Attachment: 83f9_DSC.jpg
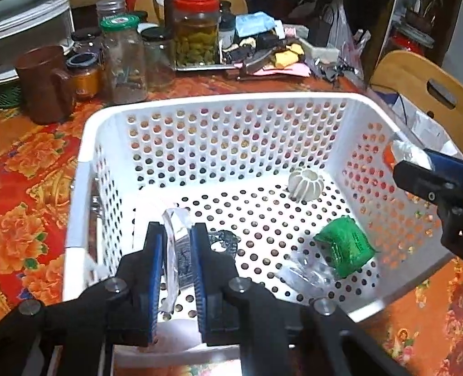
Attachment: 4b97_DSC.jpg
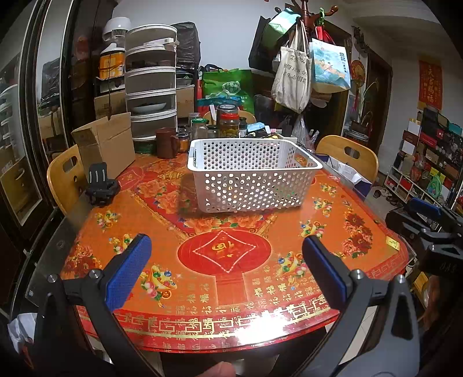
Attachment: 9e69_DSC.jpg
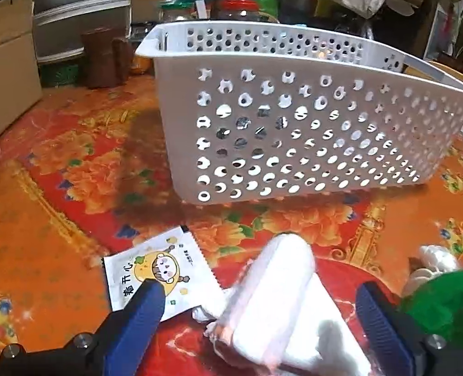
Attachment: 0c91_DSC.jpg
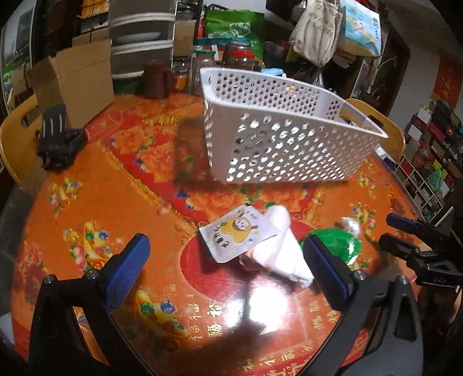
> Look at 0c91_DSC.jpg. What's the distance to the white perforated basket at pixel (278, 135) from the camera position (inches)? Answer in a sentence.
The range from the camera to the white perforated basket at pixel (278, 135) is 7.3 inches.
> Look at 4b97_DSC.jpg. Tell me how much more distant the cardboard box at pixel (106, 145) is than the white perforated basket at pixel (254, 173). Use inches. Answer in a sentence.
From the viewpoint, the cardboard box at pixel (106, 145) is farther than the white perforated basket at pixel (254, 173) by approximately 4.4 inches.
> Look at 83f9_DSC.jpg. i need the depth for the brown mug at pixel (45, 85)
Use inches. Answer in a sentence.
Relative to the camera, the brown mug at pixel (45, 85) sits at a depth of 13.0 inches.
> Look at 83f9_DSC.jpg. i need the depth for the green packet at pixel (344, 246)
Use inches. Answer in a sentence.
The estimated depth of the green packet at pixel (344, 246) from the camera is 11.2 inches.
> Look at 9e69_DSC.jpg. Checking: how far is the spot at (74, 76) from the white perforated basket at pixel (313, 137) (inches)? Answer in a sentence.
As the crow flies, the spot at (74, 76) to the white perforated basket at pixel (313, 137) is 21.2 inches.
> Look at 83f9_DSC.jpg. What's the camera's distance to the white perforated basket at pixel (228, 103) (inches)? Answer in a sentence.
The image puts the white perforated basket at pixel (228, 103) at a depth of 10.2 inches.
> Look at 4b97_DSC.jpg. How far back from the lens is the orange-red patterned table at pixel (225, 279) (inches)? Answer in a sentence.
The orange-red patterned table at pixel (225, 279) has a depth from the camera of 10.8 inches.
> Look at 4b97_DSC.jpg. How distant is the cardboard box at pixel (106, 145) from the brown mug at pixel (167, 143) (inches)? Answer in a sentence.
The distance from the brown mug at pixel (167, 143) to the cardboard box at pixel (106, 145) is 9.6 inches.
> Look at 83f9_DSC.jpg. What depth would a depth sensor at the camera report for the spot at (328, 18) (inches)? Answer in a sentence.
Relative to the camera, the spot at (328, 18) sits at a depth of 29.1 inches.
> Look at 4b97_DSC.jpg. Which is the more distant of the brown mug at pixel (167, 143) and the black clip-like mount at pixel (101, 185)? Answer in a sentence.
Of the two, the brown mug at pixel (167, 143) and the black clip-like mount at pixel (101, 185), the farther is the brown mug.
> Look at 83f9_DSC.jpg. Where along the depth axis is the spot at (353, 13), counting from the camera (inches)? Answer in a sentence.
In camera coordinates, the spot at (353, 13) has a depth of 29.5 inches.
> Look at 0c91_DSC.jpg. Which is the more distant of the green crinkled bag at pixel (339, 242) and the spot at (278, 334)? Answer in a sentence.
Ranking the green crinkled bag at pixel (339, 242) and the spot at (278, 334) by depth, the farther comes out as the green crinkled bag at pixel (339, 242).
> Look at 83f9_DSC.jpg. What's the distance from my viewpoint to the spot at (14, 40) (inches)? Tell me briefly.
The depth at the spot at (14, 40) is 12.3 inches.
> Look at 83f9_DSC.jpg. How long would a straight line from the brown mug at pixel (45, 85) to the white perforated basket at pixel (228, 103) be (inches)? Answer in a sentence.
As the crow flies, the brown mug at pixel (45, 85) to the white perforated basket at pixel (228, 103) is 11.5 inches.
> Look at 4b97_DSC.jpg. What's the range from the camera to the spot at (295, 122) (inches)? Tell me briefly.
The spot at (295, 122) is at a depth of 41.8 inches.
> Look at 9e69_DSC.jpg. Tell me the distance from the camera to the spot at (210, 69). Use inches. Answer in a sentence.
From the lens, the spot at (210, 69) is about 5.5 inches away.
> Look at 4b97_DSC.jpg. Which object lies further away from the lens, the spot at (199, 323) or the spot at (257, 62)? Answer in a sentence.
For the spot at (199, 323) versus the spot at (257, 62), the deeper object is the spot at (257, 62).
